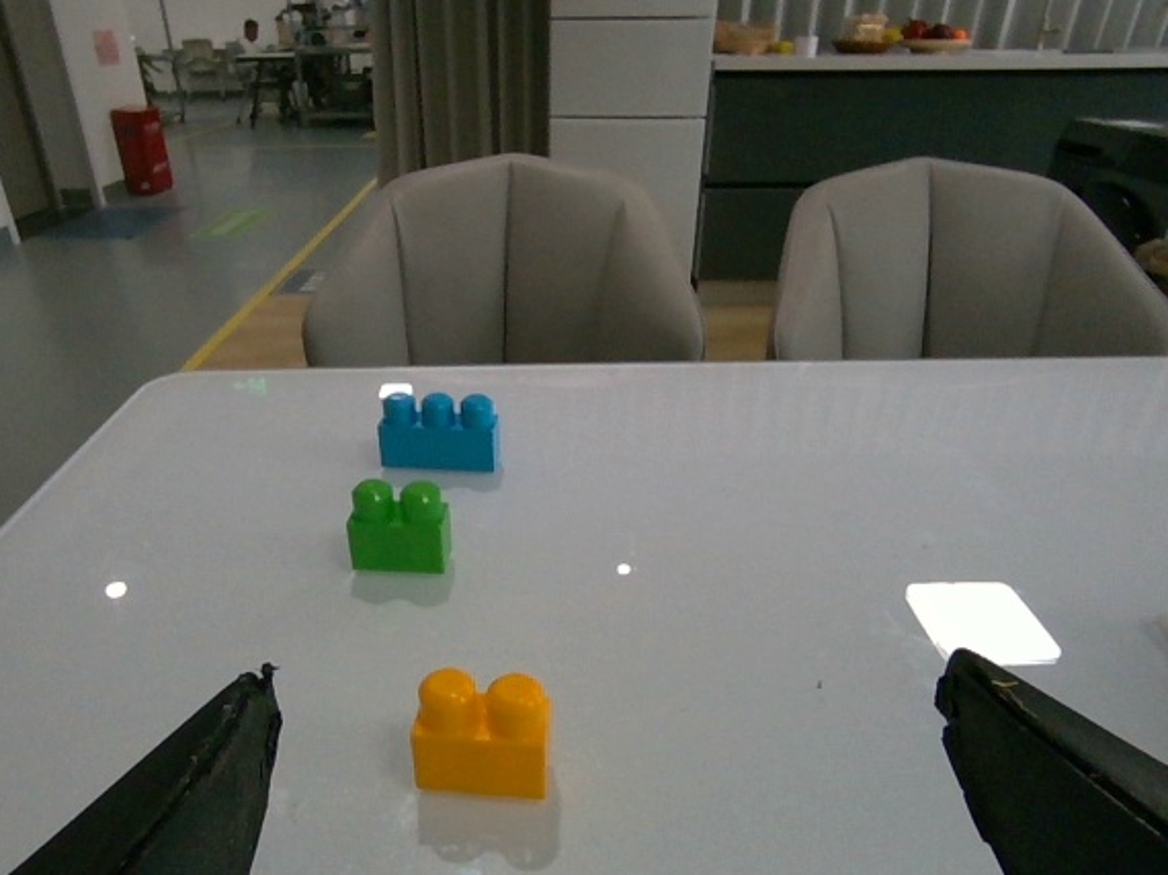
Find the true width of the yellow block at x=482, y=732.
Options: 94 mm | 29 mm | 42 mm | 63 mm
63 mm
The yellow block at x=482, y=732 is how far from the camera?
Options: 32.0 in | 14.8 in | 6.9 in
14.8 in
